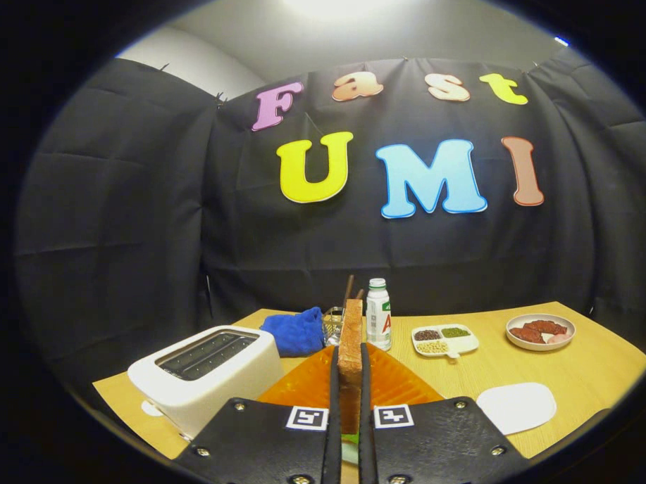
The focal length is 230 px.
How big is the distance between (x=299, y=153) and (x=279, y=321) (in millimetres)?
688

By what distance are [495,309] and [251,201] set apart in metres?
1.033

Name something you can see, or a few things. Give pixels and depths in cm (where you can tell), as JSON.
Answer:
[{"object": "orange plate", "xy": [299, 387], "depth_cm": 8.4}, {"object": "blue cloth", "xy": [296, 330], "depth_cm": 53.4}, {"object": "flat white tray", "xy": [516, 406]}, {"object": "white bottle", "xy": [378, 312], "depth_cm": 47.2}, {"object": "white toaster", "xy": [205, 373], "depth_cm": 19.5}, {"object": "wooden table", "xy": [599, 366]}]

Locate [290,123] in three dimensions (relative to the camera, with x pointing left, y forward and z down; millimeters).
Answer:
(155, 857, -579)

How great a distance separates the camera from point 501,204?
56.8cm

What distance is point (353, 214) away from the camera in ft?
2.494

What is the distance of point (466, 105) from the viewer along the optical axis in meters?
0.585

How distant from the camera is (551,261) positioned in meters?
0.499

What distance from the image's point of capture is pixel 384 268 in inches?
28.35

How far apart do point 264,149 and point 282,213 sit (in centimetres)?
34.9

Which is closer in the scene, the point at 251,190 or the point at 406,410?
the point at 406,410

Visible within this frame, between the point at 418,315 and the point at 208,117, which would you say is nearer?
the point at 418,315

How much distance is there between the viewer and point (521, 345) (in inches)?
12.43

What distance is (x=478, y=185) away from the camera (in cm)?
59.3

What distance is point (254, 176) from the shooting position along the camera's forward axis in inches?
35.51

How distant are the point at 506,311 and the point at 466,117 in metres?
0.790

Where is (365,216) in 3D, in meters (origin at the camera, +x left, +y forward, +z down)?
(-0.139, 0.744, -0.098)

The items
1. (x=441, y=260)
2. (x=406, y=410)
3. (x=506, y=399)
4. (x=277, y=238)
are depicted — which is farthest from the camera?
(x=277, y=238)
